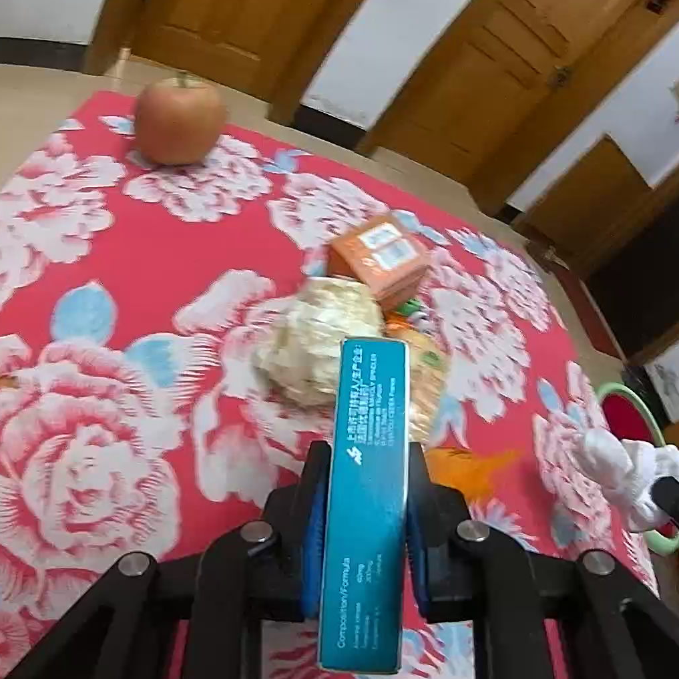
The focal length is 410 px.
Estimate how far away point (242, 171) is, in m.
0.29
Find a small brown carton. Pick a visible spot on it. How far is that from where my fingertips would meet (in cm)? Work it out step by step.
Where the fingertips would meet: pixel (370, 455), depth ≈ 13.1 cm
Small brown carton: pixel (377, 254), depth ≈ 21.9 cm
Ahead = object depth - fingertip depth = 21.9 - 13.1 = 8.8 cm
Right of the fingertips ≈ 0.4 cm
Down from the fingertips ≈ -8.6 cm
Distance = sqrt(ahead^2 + right^2 + down^2) = sqrt(8.8^2 + 0.4^2 + (-8.6)^2) = 12.3 cm
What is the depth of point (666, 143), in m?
1.92
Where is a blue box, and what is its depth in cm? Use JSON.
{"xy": [359, 634], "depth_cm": 7.8}
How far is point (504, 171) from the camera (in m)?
2.19
